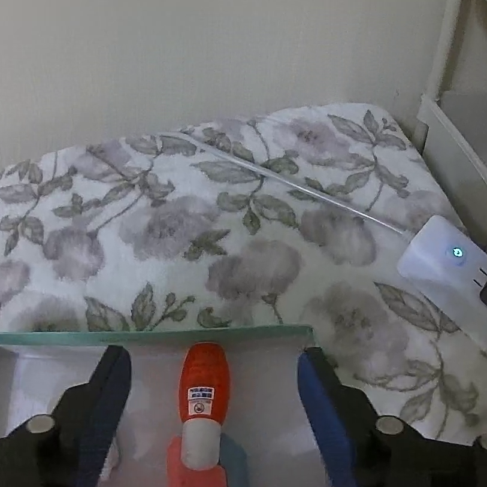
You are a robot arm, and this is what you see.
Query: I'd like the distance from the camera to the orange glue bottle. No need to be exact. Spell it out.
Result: Twenty centimetres
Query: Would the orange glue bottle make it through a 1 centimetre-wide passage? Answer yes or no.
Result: No
